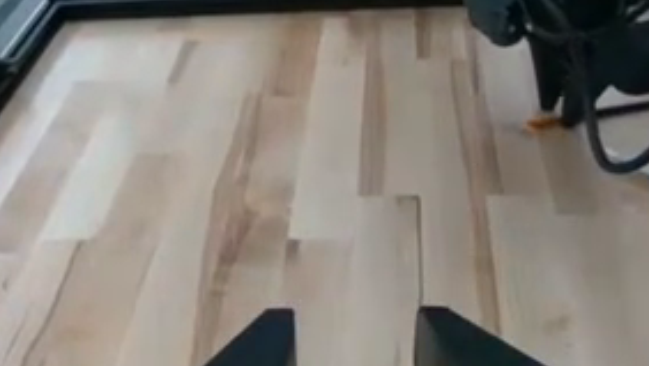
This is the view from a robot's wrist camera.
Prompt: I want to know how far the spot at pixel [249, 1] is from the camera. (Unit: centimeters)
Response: The depth is 74.9 cm.

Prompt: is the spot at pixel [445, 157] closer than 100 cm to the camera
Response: Yes.

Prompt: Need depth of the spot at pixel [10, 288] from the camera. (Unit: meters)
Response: The spot at pixel [10, 288] sits about 0.477 m away.

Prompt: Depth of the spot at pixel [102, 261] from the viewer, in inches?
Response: That's 19.3 in.

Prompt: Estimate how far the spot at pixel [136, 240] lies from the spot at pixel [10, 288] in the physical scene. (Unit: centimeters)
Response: They're about 8.8 cm apart.

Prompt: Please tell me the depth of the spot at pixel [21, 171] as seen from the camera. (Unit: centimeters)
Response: Close to 57.6 cm.

